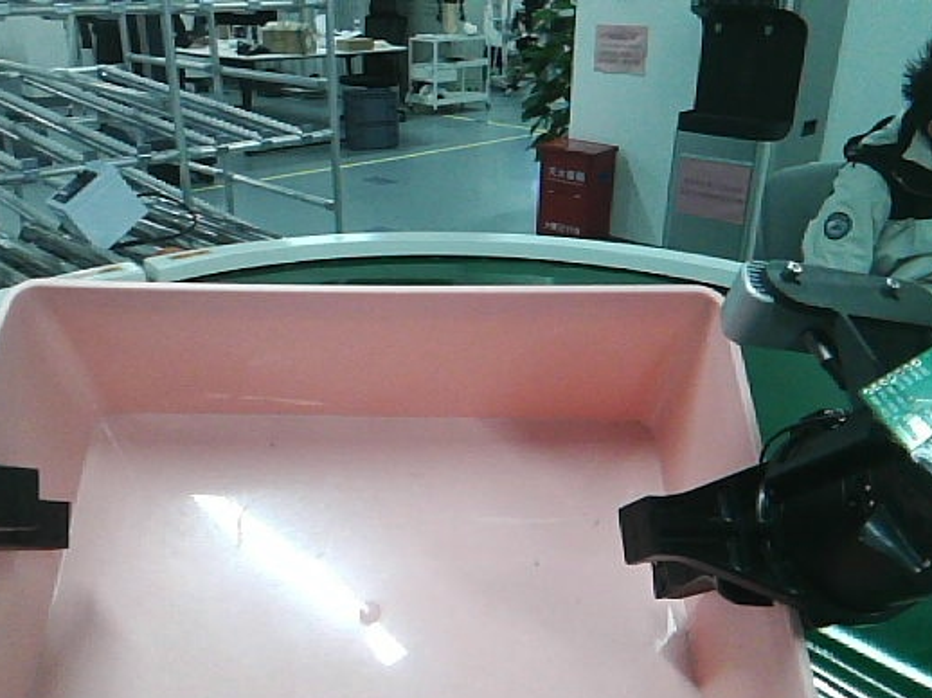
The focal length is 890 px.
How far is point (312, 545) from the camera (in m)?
0.434
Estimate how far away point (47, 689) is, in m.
0.396
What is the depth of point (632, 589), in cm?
42.6
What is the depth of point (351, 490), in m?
0.453
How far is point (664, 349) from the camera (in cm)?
43.1
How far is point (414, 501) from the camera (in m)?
0.450
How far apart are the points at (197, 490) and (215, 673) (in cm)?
9.5
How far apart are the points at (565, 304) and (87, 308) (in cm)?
21.7
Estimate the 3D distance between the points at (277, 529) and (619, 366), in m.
0.188
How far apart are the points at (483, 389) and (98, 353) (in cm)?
19.1
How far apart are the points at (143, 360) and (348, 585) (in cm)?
14.9
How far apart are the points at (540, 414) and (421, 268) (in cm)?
135.3
